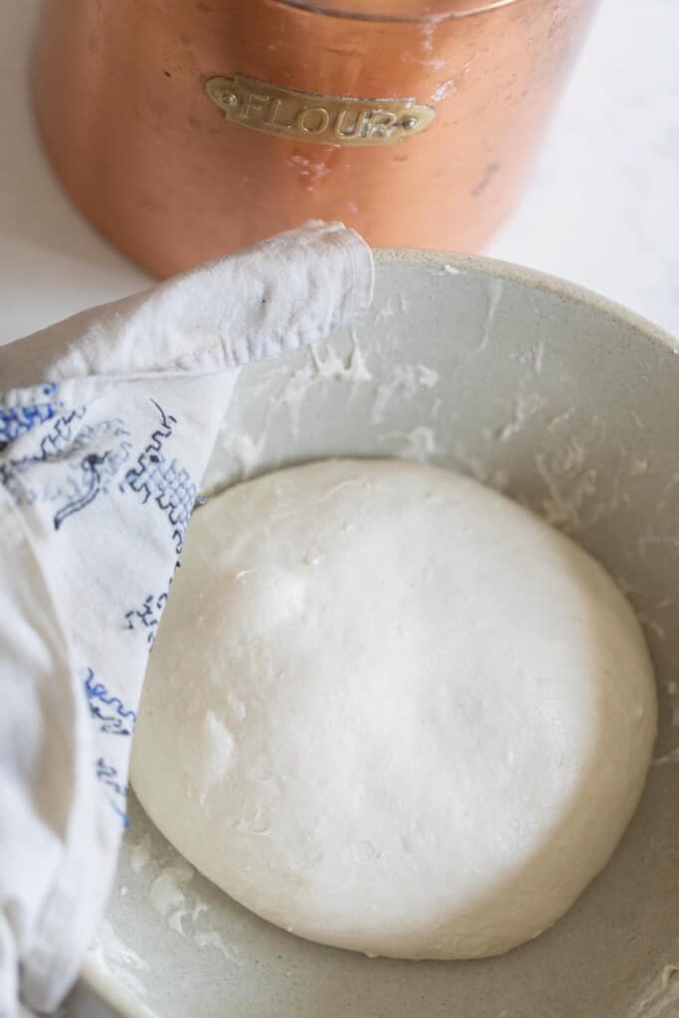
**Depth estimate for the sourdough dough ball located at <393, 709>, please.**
~69.7 centimetres

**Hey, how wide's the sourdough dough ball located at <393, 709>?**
~19.9 centimetres

